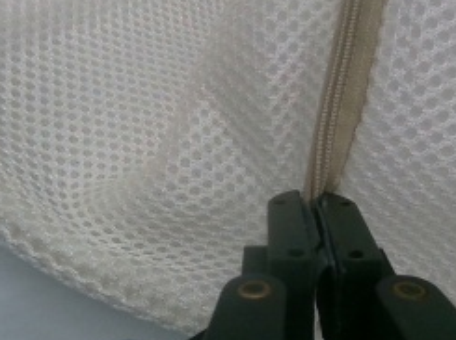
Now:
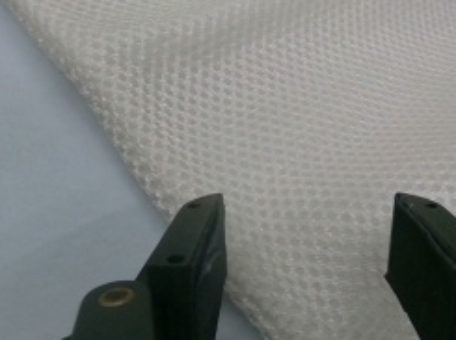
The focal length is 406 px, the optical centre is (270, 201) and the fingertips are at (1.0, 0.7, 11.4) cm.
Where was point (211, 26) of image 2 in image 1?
[6, 14]
